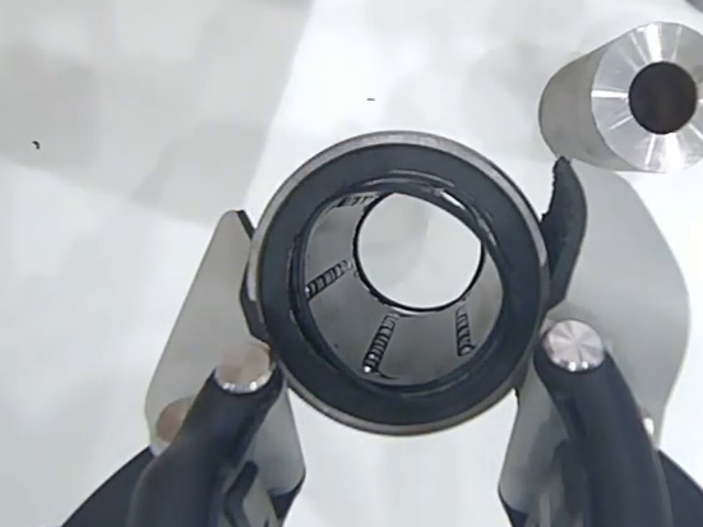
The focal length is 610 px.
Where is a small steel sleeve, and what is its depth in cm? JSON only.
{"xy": [638, 110], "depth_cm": 15.4}
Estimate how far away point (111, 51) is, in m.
0.19
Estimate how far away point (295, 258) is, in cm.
9.8
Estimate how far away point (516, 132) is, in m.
0.20
